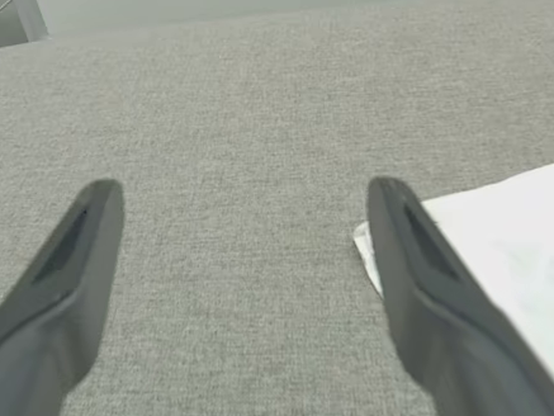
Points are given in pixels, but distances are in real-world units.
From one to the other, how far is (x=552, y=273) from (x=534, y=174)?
4.9 centimetres

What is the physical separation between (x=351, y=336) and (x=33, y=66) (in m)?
0.30

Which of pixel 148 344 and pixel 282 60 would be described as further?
pixel 282 60

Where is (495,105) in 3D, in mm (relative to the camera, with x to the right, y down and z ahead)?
(98, -47, 285)

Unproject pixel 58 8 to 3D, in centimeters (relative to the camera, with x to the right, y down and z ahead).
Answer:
(-25.2, -23.1, 67.6)

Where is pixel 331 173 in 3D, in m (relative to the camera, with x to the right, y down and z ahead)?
(0.023, -0.015, 0.264)

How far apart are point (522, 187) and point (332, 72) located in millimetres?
125

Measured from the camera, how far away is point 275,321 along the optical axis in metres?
0.21

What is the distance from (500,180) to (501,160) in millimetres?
12

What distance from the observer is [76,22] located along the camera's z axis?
0.69m

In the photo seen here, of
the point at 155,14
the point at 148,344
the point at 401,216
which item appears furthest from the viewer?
the point at 155,14

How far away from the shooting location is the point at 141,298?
0.743 feet

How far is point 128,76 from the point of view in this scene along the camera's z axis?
14.04 inches

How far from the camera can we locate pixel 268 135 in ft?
0.95

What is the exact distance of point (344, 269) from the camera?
0.740ft

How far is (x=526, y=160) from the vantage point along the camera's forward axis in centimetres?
25.5

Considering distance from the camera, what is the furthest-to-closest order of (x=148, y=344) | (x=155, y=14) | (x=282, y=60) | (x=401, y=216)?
(x=155, y=14)
(x=282, y=60)
(x=148, y=344)
(x=401, y=216)

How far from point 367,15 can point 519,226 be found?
214 millimetres

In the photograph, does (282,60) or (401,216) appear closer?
(401,216)

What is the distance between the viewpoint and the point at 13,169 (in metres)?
0.30

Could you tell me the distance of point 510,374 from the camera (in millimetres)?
72

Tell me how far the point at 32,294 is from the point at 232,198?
0.18m
